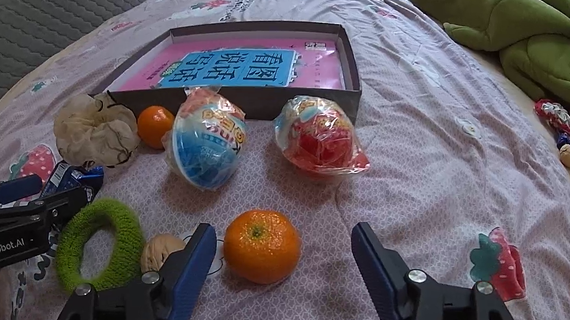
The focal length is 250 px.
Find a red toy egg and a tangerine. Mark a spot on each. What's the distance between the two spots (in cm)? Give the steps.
Red toy egg: at (318, 138), depth: about 14.0 cm
Tangerine: at (262, 245), depth: about 11.4 cm
Offset across the image: about 6.1 cm
Depth offset = 14.0 - 11.4 = 2.6 cm
Total distance = sqrt(offset across the image^2 + depth offset^2) = sqrt(6.1^2 + 2.6^2) = 6.6 cm
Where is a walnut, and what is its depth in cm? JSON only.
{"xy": [159, 250], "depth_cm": 11.4}
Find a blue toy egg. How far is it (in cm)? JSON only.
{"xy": [206, 142], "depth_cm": 13.6}
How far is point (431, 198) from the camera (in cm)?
15.4
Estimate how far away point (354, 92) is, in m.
0.193
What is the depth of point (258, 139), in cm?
19.7
